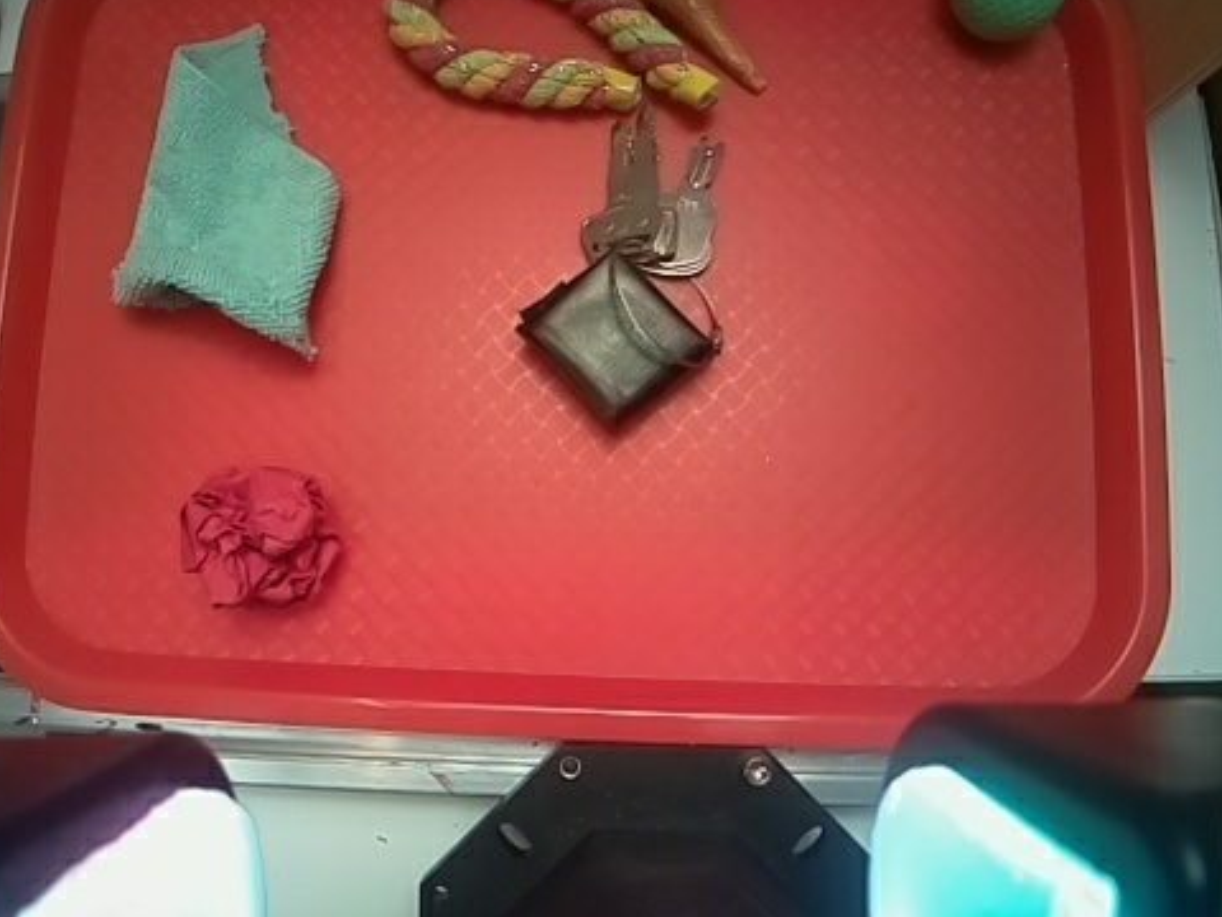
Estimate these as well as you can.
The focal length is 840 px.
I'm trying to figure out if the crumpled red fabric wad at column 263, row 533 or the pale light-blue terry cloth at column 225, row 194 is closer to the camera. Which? The crumpled red fabric wad
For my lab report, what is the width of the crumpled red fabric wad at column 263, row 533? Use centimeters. ~4.8 cm
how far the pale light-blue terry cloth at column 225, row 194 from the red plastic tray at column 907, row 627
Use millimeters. ~286 mm
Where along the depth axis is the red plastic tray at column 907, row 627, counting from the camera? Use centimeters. ~28.6 cm
